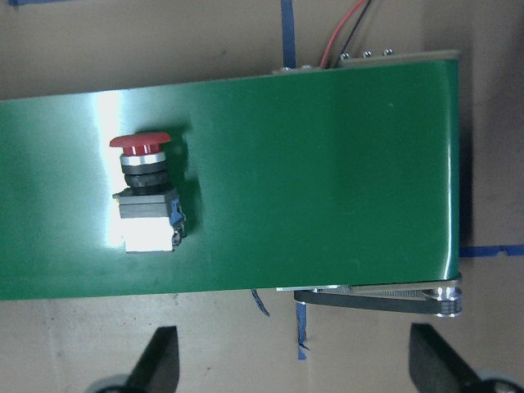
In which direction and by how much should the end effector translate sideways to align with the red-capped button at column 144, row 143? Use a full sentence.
Lining my fingers up with the red-capped button at column 144, row 143 takes a sideways move of 8.8 centimeters left.
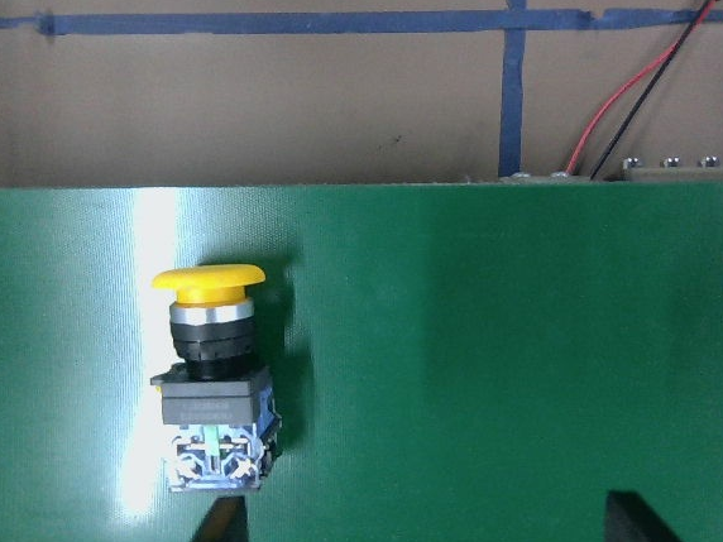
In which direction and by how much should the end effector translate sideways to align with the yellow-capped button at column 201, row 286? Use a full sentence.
Lining my fingers up with the yellow-capped button at column 201, row 286 takes a sideways move of 7.3 centimeters left.
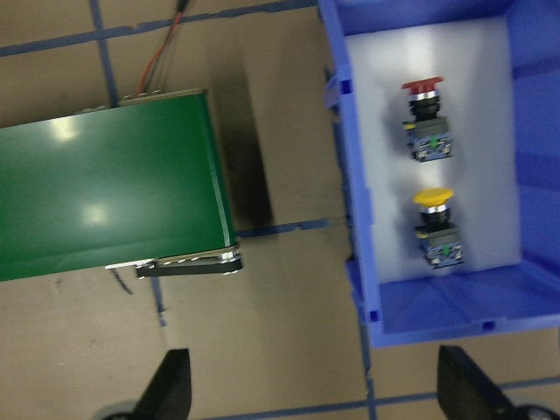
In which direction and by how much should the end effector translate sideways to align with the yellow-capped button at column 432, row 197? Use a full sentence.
Lining my fingers up with the yellow-capped button at column 432, row 197 takes a sideways move of 13.6 centimeters right.
